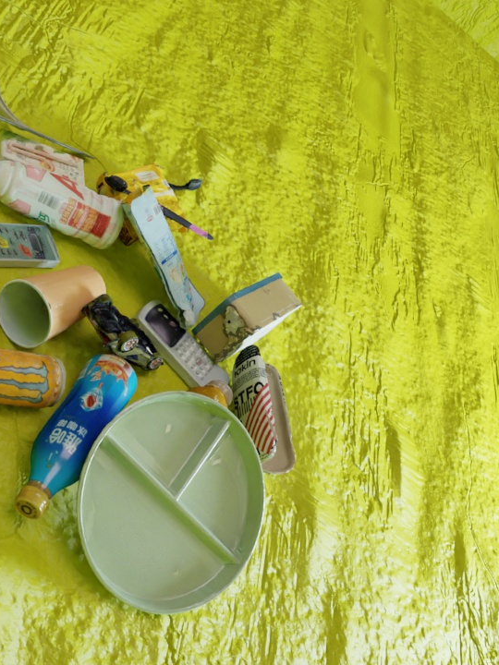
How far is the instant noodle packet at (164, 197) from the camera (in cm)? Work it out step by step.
Endpoints: (97, 192), (165, 176)
Physical span ≈ 9.8 cm
Apparent span = √((165 - 97)² + (192 - 176)²) = 70 px
Focal length ≈ 850 px
Depth = focal length · physical span / apparent span = 850 · 9.8 / 70 = 119.0 cm
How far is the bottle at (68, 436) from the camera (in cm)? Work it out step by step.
Endpoints: (122, 358), (20, 513)
Physical span ≈ 19.5 cm
Apparent span = √((122 - 20)² + (513 - 358)²) = 186 px
Depth = focal length · physical span / apparent span = 850 · 19.5 / 186 = 89.1 cm
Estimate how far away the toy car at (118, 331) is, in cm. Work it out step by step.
Endpoints: (89, 302), (153, 370)
Physical span ≈ 11.0 cm
Apparent span = √((153 - 89)² + (370 - 302)²) = 93 px
Depth = focal length · physical span / apparent span = 850 · 11.0 / 93 = 100.5 cm
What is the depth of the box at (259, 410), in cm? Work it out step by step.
Endpoints: (247, 346), (271, 474)
Physical span ≈ 16.7 cm
Apparent span = √((271 - 247)² + (474 - 346)²) = 130 px
Depth = focal length · physical span / apparent span = 850 · 16.7 / 130 = 109.2 cm
